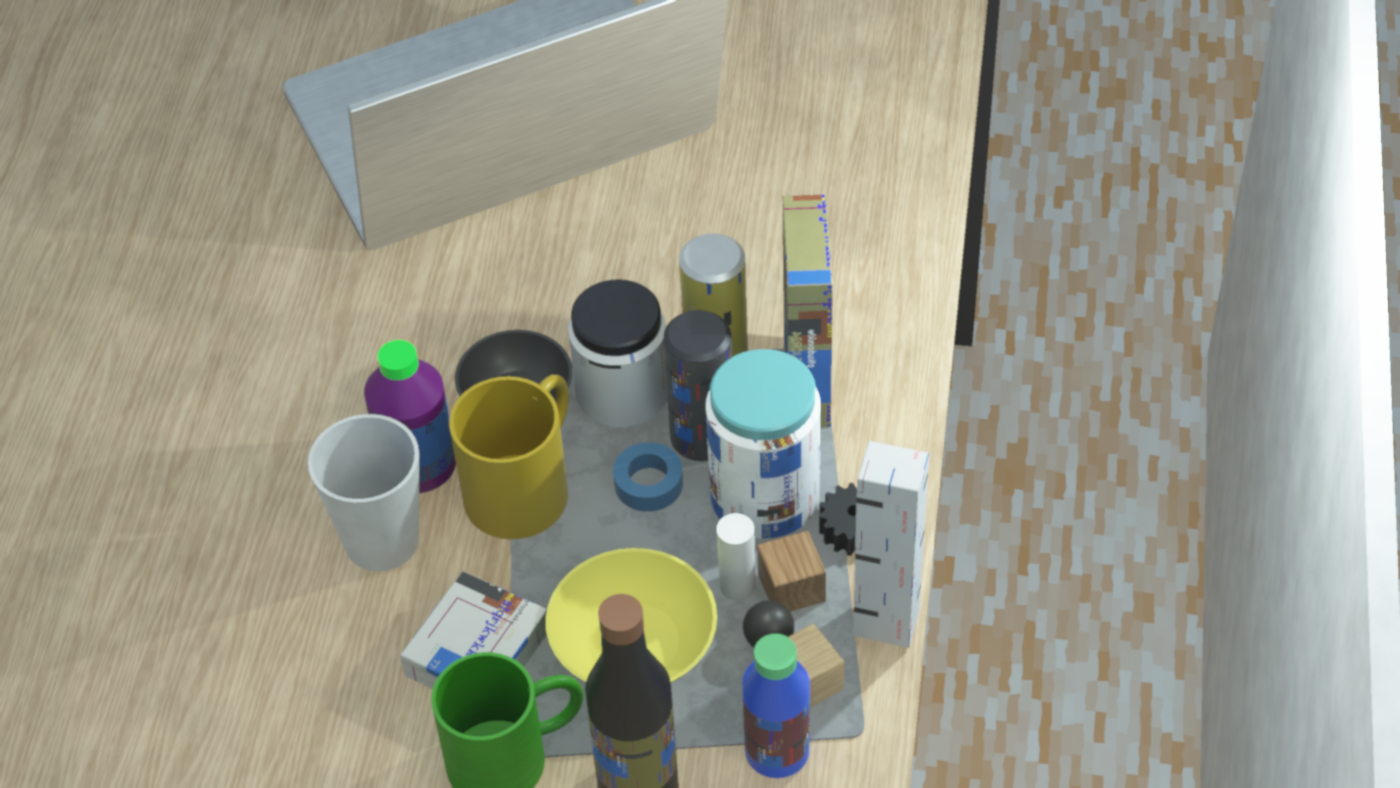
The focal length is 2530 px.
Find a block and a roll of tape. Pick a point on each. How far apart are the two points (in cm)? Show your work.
Block: at (792, 571), depth ≈ 192.9 cm
Roll of tape: at (650, 493), depth ≈ 200.8 cm
Offset across the image ≈ 12.4 cm
Depth offset = 200.8 - 192.9 = 7.9 cm
Total distance = sqrt(offset across the image^2 + depth offset^2) = sqrt(12.4^2 + 7.9^2) = 14.7 cm
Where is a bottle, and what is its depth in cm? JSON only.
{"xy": [414, 407], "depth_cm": 196.6}
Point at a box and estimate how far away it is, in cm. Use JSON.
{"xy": [473, 628], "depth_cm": 192.0}
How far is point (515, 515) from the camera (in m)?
1.983
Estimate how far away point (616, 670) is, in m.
1.714
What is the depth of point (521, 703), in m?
1.864
